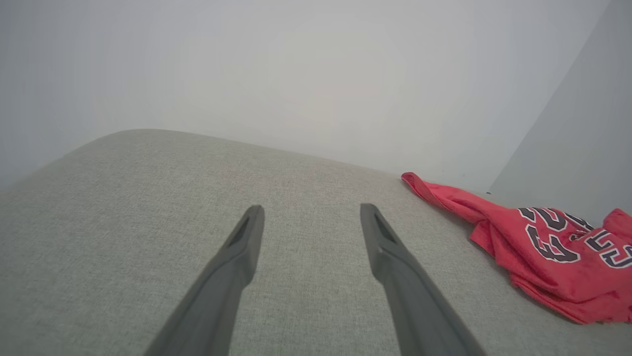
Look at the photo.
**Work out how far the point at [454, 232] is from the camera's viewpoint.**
About 30.7 cm

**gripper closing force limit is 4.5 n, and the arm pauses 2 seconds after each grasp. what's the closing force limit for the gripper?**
the closing force limit is 4.5 n.

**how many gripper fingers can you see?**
there are two gripper fingers in view.

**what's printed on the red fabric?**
it has dark, light-edged characters that look like numbers or letters.

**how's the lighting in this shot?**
soft, even and a bit dim

